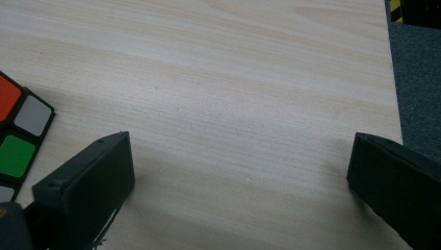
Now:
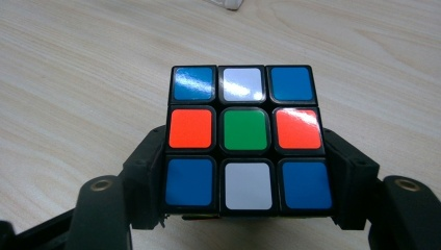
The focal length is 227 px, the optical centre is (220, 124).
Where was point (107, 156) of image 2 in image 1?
out of view
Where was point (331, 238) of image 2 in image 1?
hidden
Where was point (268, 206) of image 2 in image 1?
moved
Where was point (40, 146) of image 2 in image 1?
out of view
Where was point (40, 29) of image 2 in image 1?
out of view
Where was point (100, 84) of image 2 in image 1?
out of view
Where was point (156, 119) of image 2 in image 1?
out of view
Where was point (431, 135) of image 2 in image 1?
[234, 74]
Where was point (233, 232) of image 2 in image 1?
out of view
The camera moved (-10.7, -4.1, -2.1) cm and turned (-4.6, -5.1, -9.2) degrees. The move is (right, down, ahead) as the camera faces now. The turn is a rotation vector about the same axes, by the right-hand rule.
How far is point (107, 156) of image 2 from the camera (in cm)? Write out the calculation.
In image 1: out of view, so can't triangulate
Depth ≈ 13.9 cm
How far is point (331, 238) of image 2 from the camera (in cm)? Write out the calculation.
In image 1: hidden, so can't triangulate
Depth ≈ 11.9 cm
